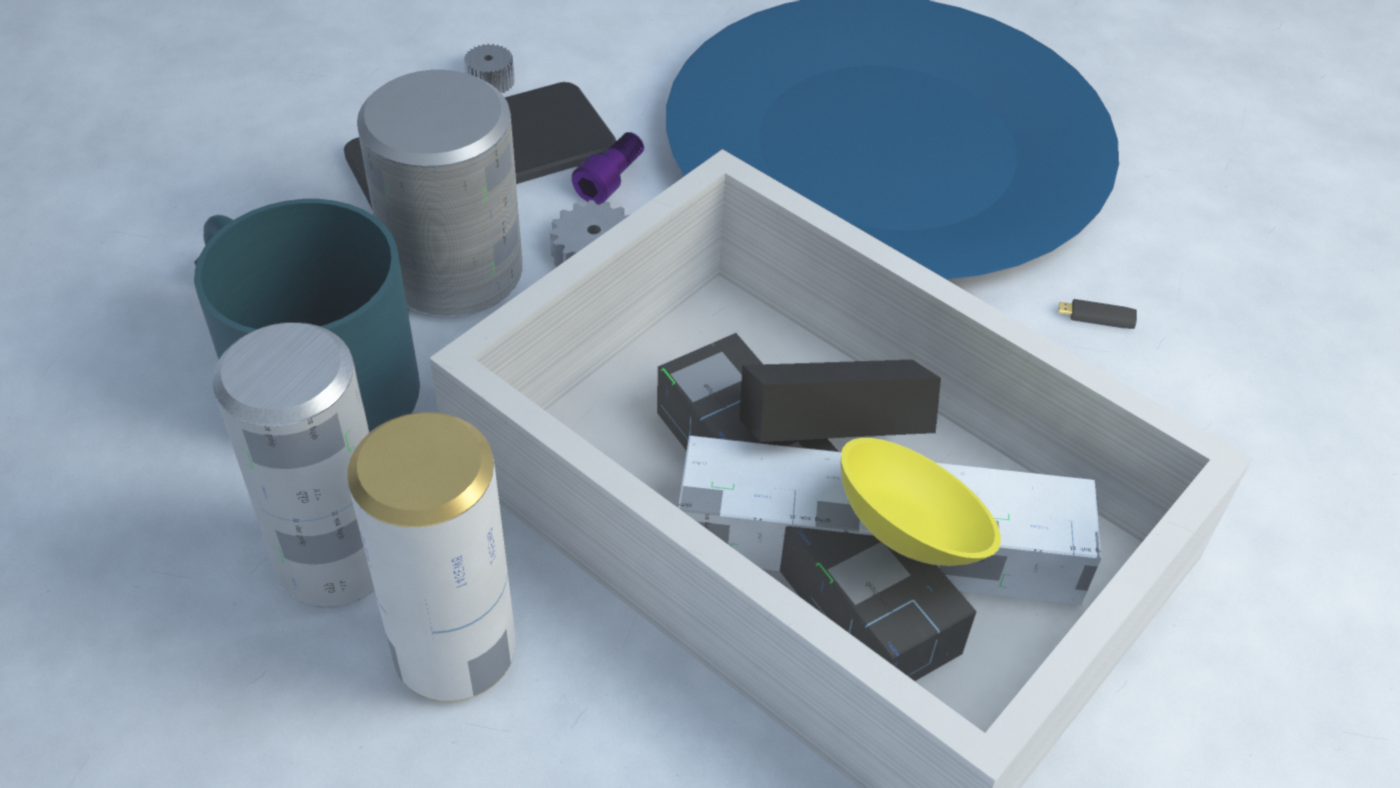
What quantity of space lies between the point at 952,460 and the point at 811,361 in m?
0.092

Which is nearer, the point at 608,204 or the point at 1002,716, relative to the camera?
the point at 1002,716

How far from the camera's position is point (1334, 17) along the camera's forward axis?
96.3cm

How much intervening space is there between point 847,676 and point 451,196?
0.306m

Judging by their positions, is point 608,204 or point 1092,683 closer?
point 1092,683

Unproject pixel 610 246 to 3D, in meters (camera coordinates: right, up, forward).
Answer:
(-0.043, 0.071, 0.680)

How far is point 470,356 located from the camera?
630 millimetres

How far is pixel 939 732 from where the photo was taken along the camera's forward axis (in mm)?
516

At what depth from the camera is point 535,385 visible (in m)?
0.685

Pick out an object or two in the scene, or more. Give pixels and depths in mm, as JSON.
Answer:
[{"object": "block", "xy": [838, 399], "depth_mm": 633}]

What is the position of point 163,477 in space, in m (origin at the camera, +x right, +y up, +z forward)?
(-0.255, -0.040, 0.673)

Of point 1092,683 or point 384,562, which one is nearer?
point 384,562

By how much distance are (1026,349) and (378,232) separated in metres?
0.307

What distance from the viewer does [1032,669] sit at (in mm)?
617

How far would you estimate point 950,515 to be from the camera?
24.38 inches

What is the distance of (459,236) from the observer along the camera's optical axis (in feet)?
2.307

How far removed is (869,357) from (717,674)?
0.196 m

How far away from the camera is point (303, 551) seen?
0.592 metres
